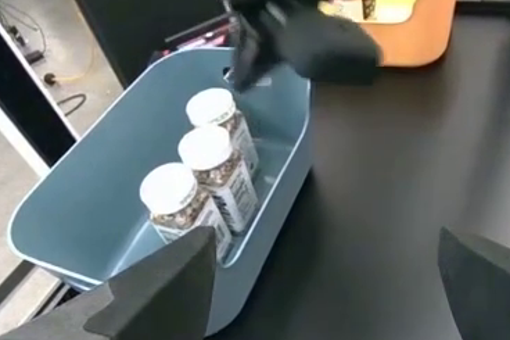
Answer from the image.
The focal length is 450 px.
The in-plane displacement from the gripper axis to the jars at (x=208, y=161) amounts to 78 mm to the left and 71 mm down.
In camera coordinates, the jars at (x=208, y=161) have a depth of 380 mm.
